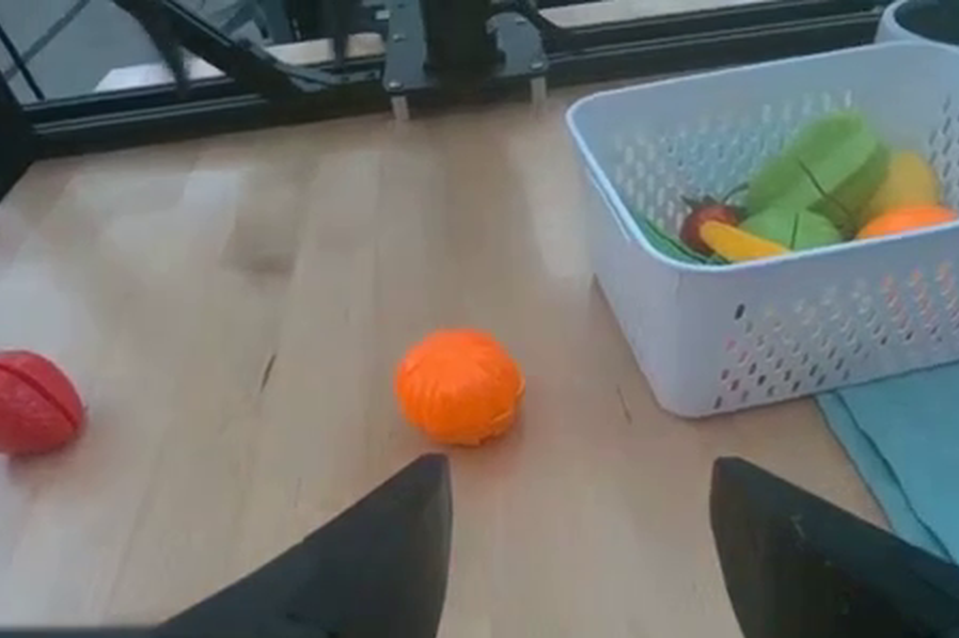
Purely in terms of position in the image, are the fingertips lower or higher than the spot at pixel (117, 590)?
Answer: In the image, the fingertips appear higher than the spot at pixel (117, 590).
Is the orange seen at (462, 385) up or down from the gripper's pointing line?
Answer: The gripper should go down.
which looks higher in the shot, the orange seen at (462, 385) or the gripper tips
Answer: The orange seen at (462, 385) is higher in the shot.
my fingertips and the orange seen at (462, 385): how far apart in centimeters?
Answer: Something like 17.2 cm.
